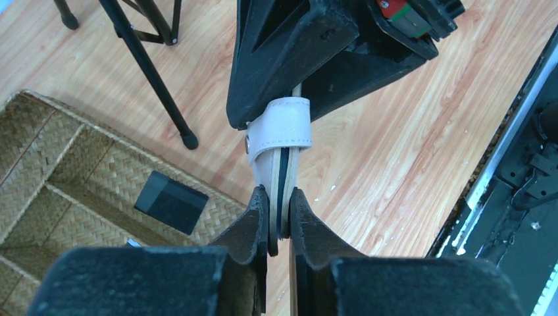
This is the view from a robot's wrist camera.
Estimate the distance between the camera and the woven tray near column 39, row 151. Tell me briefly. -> 383mm, roughly.
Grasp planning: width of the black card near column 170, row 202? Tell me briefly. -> 54mm wide.
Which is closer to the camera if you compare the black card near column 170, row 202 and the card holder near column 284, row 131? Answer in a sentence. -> I'd say the card holder.
